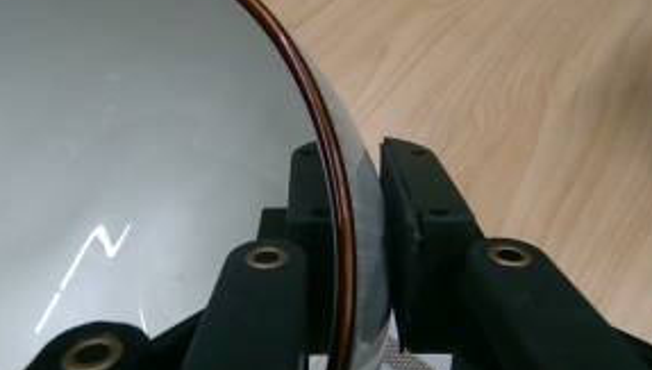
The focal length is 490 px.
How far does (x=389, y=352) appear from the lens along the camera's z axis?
215 mm

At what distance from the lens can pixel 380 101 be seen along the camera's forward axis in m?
0.29

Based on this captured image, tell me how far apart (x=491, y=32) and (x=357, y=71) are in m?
0.09

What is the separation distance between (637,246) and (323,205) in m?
0.22

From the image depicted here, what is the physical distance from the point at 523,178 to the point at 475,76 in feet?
0.25

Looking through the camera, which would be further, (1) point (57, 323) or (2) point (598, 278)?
(2) point (598, 278)

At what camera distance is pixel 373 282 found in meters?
0.09

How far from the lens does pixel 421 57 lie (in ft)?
1.02

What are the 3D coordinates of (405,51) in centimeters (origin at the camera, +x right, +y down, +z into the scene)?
(5.0, -8.5, 31.5)

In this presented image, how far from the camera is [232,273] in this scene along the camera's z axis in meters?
0.07

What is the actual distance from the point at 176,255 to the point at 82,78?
6.4 centimetres

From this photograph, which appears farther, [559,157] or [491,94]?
[491,94]

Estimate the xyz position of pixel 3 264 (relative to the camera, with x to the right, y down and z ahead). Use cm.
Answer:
(-10.8, 2.7, 16.4)

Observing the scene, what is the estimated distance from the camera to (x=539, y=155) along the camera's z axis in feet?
0.88

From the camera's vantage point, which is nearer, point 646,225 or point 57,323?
point 57,323

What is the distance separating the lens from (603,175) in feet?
0.85

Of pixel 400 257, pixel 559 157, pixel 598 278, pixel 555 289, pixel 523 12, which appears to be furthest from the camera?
pixel 523 12

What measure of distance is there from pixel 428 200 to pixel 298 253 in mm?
25

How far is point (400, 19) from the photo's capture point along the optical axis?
12.99 inches

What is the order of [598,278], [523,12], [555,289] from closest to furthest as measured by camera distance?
1. [555,289]
2. [598,278]
3. [523,12]

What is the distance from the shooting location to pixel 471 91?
295 millimetres

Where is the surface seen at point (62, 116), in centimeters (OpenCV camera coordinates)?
(-8.6, -2.2, 16.2)

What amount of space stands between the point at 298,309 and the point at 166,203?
0.12 m
